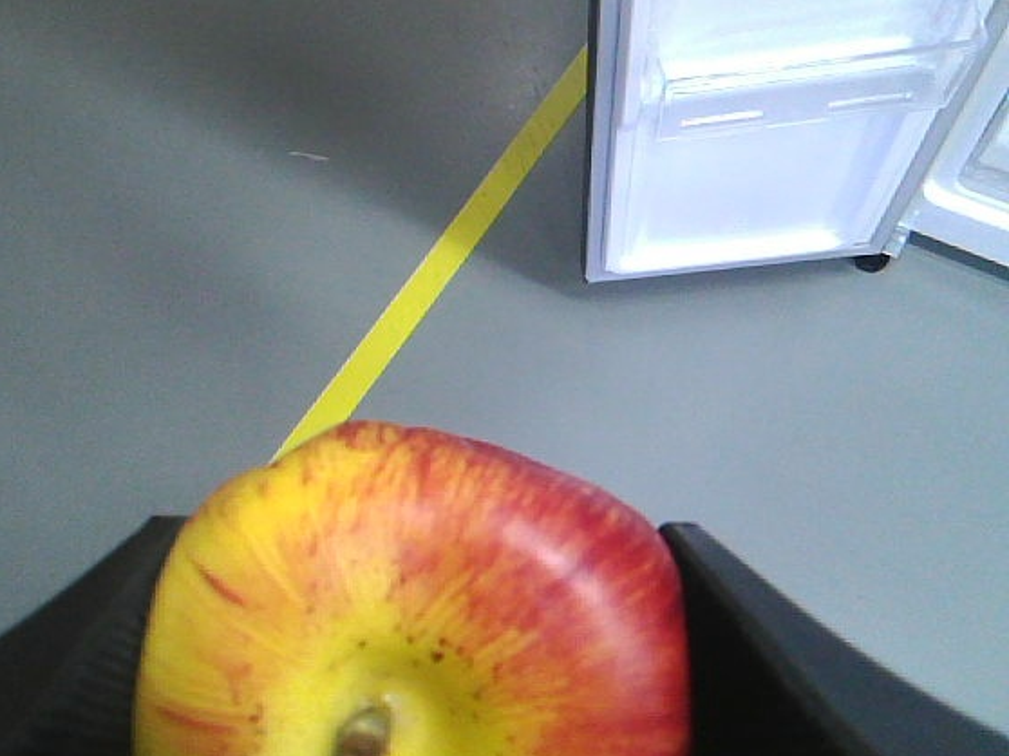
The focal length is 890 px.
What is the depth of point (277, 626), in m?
0.096
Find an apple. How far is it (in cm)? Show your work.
Location: (413, 626)
Edge pixels: (150, 623), (684, 623)
Apparent size = 684 − 150 = 534 px
Real size ≈ 6.0 cm
Distance = focal length × real size ÷ apparent size = 890 × 6.0 ÷ 534 = 10.0 cm
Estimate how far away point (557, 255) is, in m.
1.312
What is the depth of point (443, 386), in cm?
123.6
